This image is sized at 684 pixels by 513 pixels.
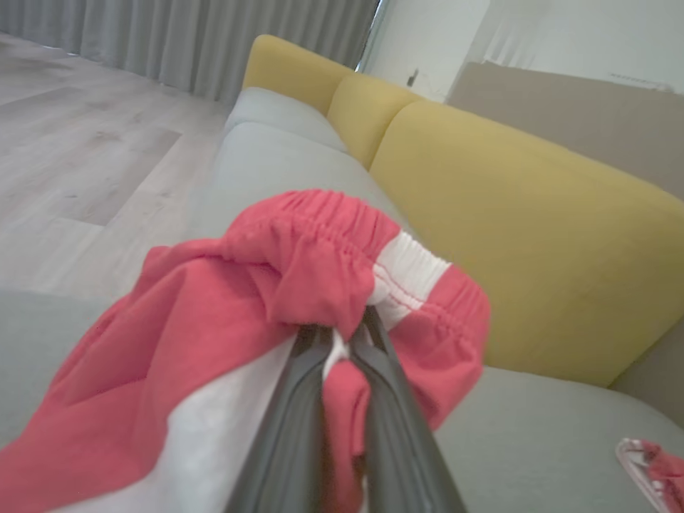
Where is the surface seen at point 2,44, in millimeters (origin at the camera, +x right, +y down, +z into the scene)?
(-2398, -1505, 2353)

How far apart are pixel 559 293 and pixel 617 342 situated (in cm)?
17.0

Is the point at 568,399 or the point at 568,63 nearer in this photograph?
the point at 568,399

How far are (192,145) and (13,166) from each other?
3.133 ft

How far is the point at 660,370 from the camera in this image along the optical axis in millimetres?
684

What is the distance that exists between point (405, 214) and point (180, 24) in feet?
9.857

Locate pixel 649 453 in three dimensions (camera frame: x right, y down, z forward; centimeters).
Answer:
(35.6, 22.8, 37.7)

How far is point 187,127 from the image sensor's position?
224.2 centimetres

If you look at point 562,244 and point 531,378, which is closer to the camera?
point 531,378

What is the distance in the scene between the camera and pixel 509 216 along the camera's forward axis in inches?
29.19

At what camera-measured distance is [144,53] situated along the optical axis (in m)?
3.005

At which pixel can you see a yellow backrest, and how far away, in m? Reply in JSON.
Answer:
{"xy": [525, 235], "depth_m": 0.691}

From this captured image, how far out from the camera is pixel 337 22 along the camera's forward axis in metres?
3.218

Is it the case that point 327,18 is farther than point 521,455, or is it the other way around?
point 327,18

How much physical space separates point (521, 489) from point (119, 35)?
389.5cm

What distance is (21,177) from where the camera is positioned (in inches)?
43.26

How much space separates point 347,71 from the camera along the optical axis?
101.53 inches

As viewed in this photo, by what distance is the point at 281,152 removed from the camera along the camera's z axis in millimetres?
1057
